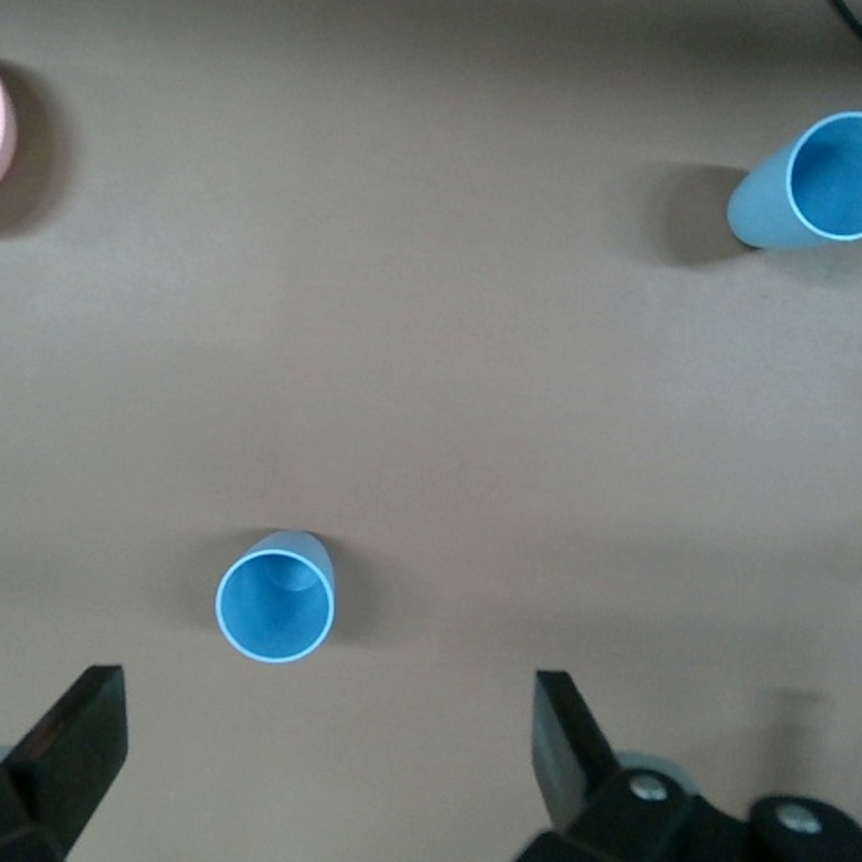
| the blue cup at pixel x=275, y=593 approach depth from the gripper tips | 38.3 cm |
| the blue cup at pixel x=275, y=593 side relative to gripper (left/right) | Left |
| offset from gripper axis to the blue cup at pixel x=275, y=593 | 7.0 cm left, then 11.3 cm down |
